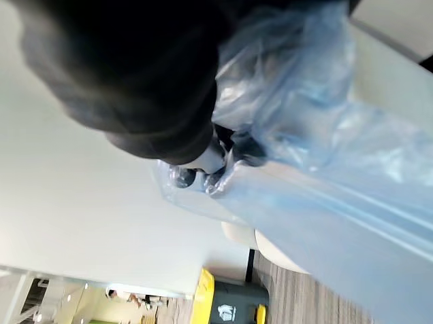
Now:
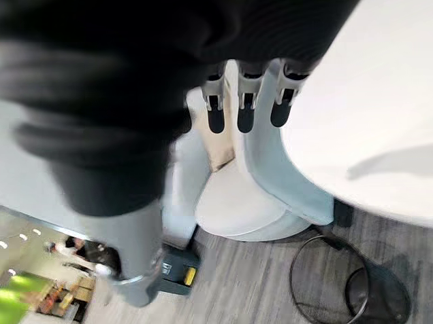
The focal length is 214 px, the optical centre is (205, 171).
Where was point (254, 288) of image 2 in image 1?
out of view
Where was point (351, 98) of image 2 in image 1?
out of view
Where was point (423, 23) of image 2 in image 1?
out of view
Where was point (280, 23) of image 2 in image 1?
on the gripper
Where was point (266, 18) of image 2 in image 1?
on the gripper
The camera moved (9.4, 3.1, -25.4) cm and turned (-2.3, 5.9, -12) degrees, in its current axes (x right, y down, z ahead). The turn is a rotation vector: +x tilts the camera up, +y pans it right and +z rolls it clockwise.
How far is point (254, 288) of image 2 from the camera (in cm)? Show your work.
Same point in image 1: out of view, so can't triangulate
Estimated depth ≈ 95.7 cm
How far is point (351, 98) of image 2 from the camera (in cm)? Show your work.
Same point in image 1: out of view, so can't triangulate
Estimated depth ≈ 28.9 cm
